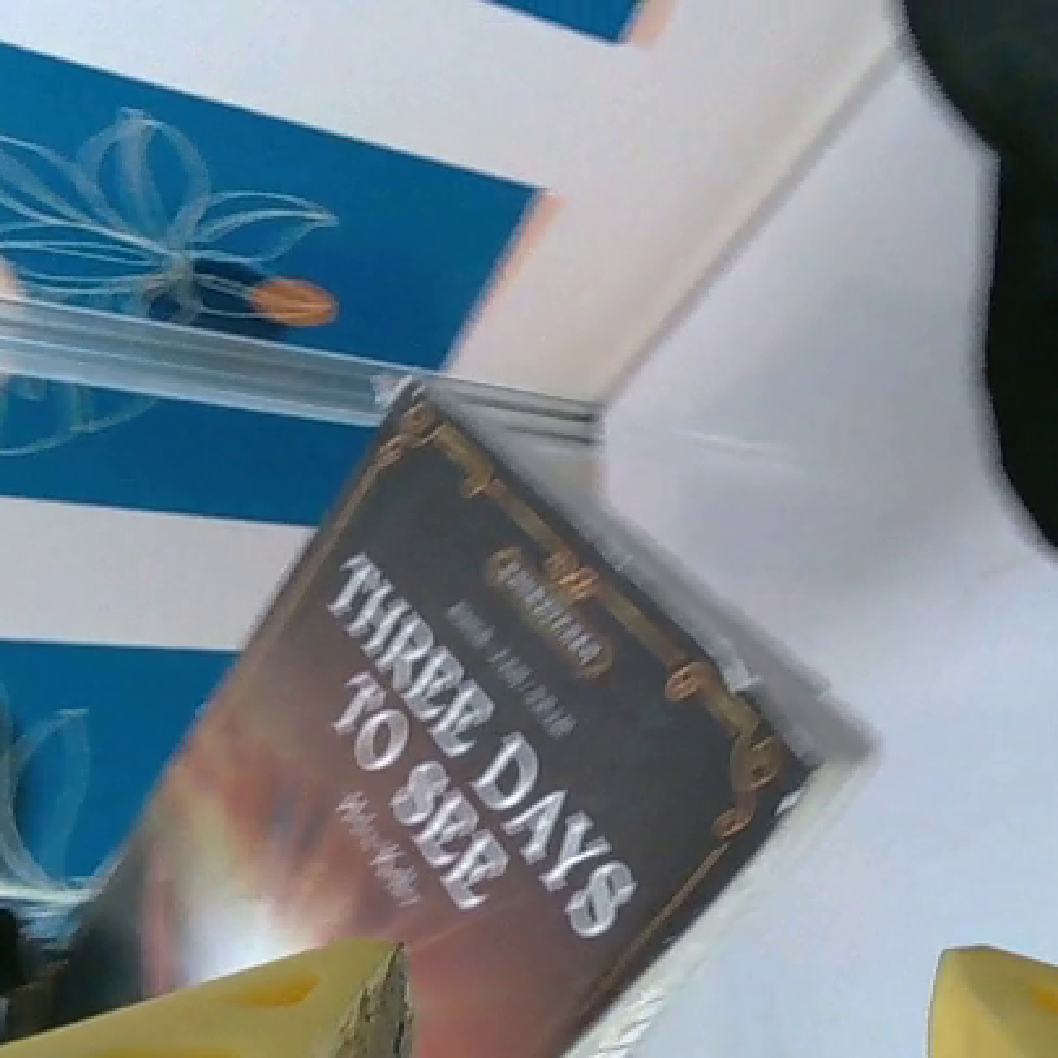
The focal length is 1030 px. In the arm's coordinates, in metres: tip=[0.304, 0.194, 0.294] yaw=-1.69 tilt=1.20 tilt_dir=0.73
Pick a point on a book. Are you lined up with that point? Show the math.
Book: at (491, 743)
Where the gripper would land if it went straight down: right of the image
Offset right in the image: about -0.115 m
Offset up in the image: about 0.032 m
Image right, in the arm's axes = (cos(yaw), sin(yaw)) = (cos(-1.69), sin(-1.69)) = (-0.119, -0.993)
Image up, in the arm's axes = (-sin(yaw), cos(yaw)) = (0.993, -0.119)
Move = offset right * image right + offset up * image up = -0.115 * (-0.119, -0.993) + 0.032 * (0.993, -0.119) = (0.045, 0.110) m
Target = tip + move = (0.304, 0.194) + (0.045, 0.110) = (0.349, 0.304) m
Length of the move = sqrt(0.045^2 + 0.110^2) = 0.119 m
Lined up (within 0.02 m)? 0.119 >= 0.02, so no
